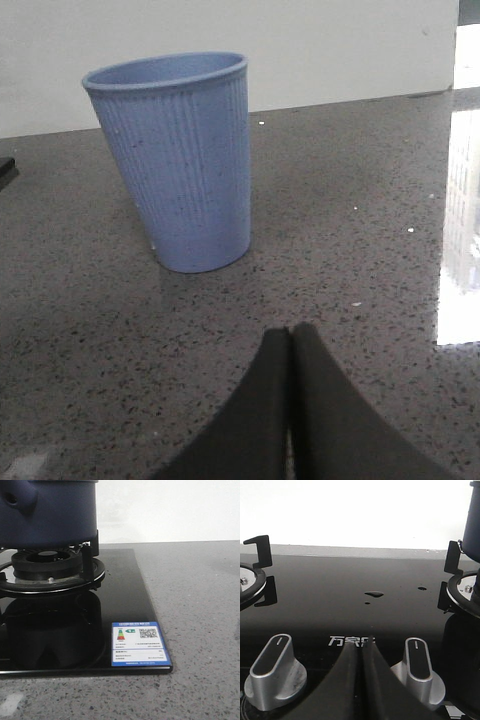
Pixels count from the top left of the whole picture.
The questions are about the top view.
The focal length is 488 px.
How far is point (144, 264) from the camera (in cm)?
28.7
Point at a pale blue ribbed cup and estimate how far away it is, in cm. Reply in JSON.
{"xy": [174, 160], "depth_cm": 23.2}
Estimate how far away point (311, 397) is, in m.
0.082
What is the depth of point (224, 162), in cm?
24.4
